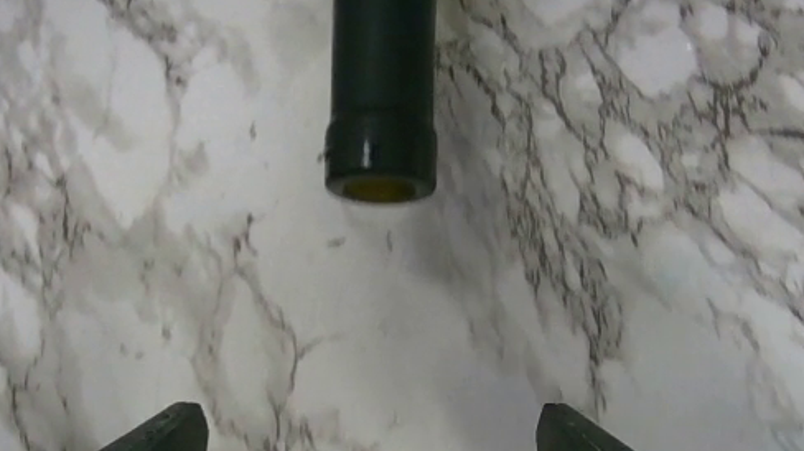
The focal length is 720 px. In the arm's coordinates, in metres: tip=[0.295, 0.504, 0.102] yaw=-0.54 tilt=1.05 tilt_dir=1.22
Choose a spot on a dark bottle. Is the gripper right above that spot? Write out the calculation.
Dark bottle: pixel (383, 150)
Spot straight below the gripper: (469, 423)
Error right in the picture ≈ -0.005 m
Error up in the picture ≈ 0.067 m
Picture right, in the arm's axes = (cos(yaw), sin(yaw)) = (cos(-0.54), sin(-0.54)) = (0.858, -0.514)
Picture up, in the arm's axes = (-sin(yaw), cos(yaw)) = (0.514, 0.858)
Move = error right × picture right + error up × picture up = -0.005 × (0.858, -0.514) + 0.067 × (0.514, 0.858) = (0.030, 0.060) m
New position = tip + move = (0.295, 0.504) + (0.030, 0.060) = (0.325, 0.564) m
Length of the move = √(0.030² + 0.060²) = 0.067 m
Lined up (within 0.02 m)? 0.067 ≥ 0.02, so no
